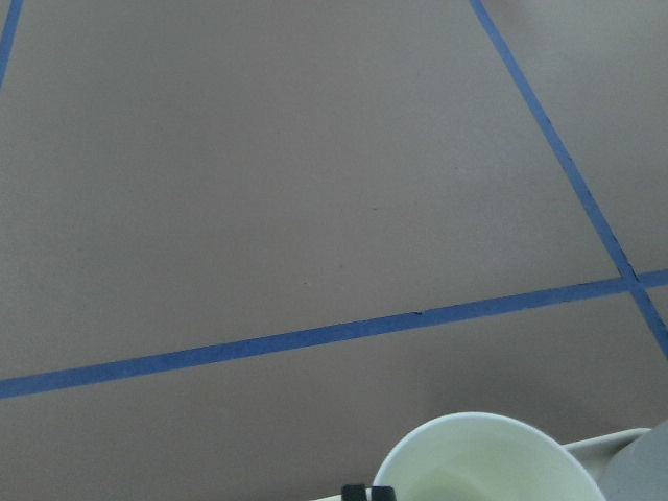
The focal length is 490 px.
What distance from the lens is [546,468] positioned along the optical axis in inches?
7.46

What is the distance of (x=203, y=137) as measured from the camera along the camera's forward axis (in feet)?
1.128

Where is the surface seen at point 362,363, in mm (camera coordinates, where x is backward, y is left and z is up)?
(-263, -15, -60)

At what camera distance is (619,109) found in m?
0.371

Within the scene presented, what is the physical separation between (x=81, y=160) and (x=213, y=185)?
9.4cm

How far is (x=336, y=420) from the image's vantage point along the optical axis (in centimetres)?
24.7

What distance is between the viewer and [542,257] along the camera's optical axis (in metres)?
0.300

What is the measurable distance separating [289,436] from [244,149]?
0.638 ft

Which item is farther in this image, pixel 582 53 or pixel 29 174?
pixel 582 53

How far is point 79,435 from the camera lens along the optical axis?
0.787ft

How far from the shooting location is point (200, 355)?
0.262m

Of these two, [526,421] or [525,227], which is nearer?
[526,421]

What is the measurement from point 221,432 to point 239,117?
220 mm

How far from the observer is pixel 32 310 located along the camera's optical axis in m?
0.273

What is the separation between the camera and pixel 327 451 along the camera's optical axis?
9.43 inches

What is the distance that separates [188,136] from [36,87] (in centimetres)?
13.1

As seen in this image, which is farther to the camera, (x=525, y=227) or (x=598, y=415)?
(x=525, y=227)

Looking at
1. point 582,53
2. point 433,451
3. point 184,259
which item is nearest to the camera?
point 433,451

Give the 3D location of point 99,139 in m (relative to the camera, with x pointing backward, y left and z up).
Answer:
(-0.340, 0.165, 0.080)

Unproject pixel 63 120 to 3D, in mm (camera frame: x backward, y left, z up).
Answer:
(-348, 195, 96)

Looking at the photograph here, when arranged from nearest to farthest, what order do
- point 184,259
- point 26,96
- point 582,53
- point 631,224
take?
point 184,259 → point 631,224 → point 26,96 → point 582,53

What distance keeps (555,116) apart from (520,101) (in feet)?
0.093

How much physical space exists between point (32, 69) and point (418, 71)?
30.1 centimetres
